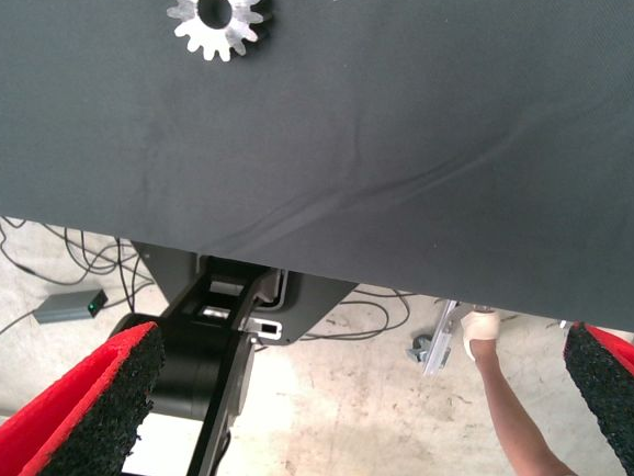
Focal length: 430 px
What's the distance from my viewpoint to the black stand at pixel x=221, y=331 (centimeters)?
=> approx. 59.4 cm
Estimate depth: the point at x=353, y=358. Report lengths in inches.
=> approx. 66.4 in
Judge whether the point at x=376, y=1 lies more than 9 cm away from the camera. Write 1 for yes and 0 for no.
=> 1
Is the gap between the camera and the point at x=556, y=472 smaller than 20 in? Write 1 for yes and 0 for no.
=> 0
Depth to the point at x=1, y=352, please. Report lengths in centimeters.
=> approx. 181.8 cm
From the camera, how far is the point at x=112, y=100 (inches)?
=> approx. 9.0 in
